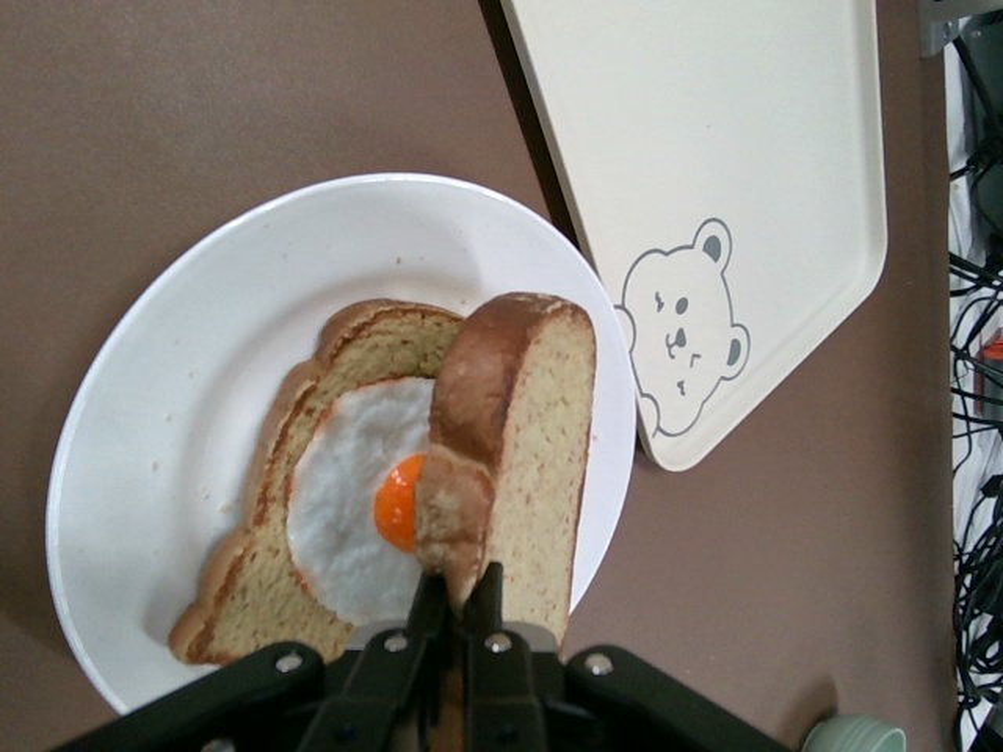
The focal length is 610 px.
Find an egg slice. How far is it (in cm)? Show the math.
Position in the image: (361, 466)
Opposite edges: (347, 620), (365, 386)
Size in the image = √((365 - 347)² + (620 - 386)²) = 235 px
Physical size ≈ 8.5 cm
Distance = focal length × physical size / size in the image = 610 × 8.5 / 235 = 22.1 cm
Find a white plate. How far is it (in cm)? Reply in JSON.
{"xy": [176, 392], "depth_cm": 17.8}
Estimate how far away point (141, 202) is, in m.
0.182
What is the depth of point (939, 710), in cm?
83.7
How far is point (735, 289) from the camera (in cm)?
36.3
